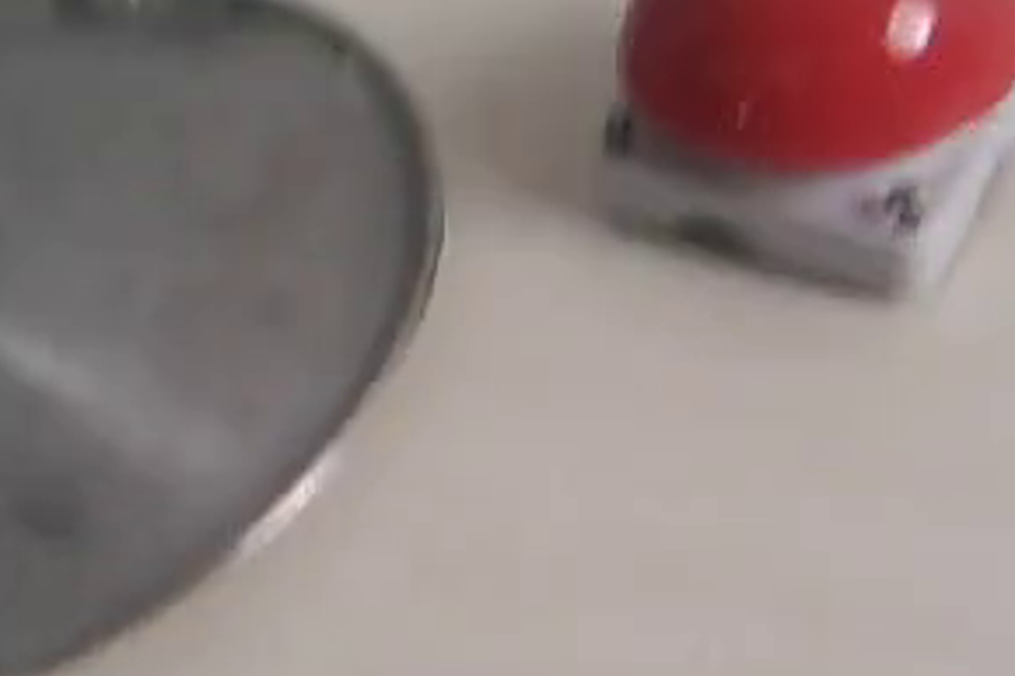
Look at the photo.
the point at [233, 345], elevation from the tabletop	0.000 meters
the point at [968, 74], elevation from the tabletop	0.046 meters
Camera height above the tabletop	0.299 meters
